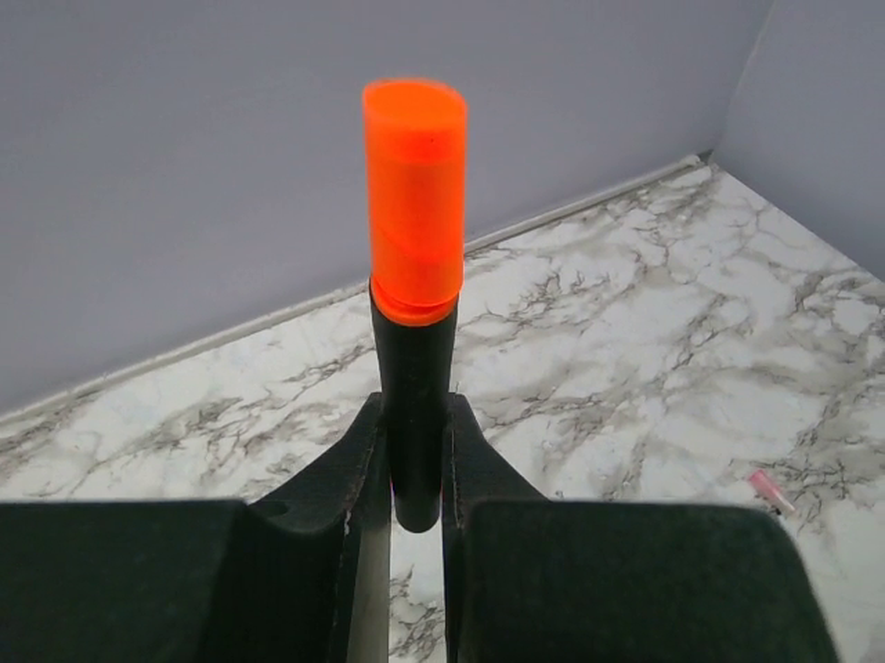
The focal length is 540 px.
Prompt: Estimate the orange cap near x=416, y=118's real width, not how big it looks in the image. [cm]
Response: Approx. 1.5 centimeters

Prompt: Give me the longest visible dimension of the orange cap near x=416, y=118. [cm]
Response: Approx. 4.1 centimeters

